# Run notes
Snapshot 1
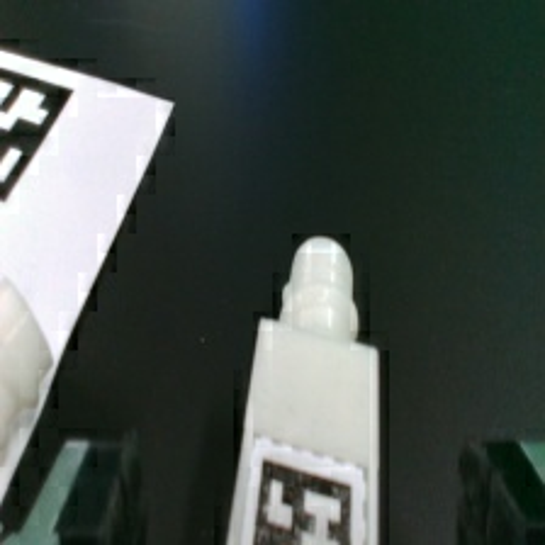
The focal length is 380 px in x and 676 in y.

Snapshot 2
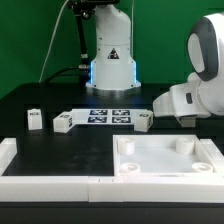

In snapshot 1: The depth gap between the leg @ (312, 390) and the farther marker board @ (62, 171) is 0.073 meters.
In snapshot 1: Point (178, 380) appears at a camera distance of 0.125 meters.
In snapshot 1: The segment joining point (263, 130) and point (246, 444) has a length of 0.111 meters.
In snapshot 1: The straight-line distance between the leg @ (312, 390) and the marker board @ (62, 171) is 0.129 meters.
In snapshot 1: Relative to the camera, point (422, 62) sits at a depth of 0.206 meters.
